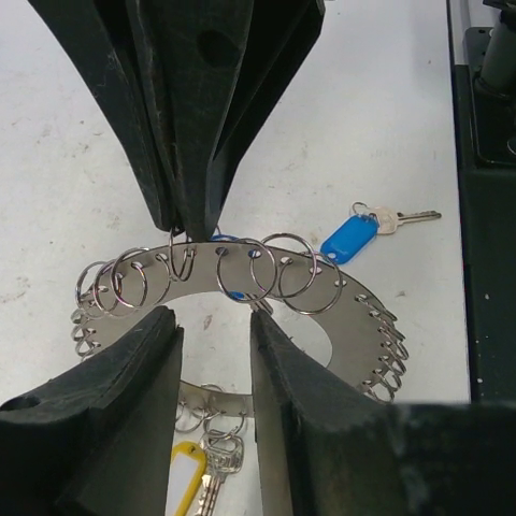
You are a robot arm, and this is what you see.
Query: Which image half, left or right, should the arm drop a lid in so it shares a side with the blue tag near 355,233?
Result: right
Query: Suppose someone mistakenly exchanged the positions of the blue tag near 355,233 and the yellow tag near 187,457. Would the blue tag near 355,233 end up on the right or left of the yellow tag near 187,457 from this camera's view?
Result: left
Query: A caption banner slides in from one edge of the photo. From which edge, top or bottom, must it come to cover the blue tag near 355,233 before the yellow tag near 187,457?
Result: top
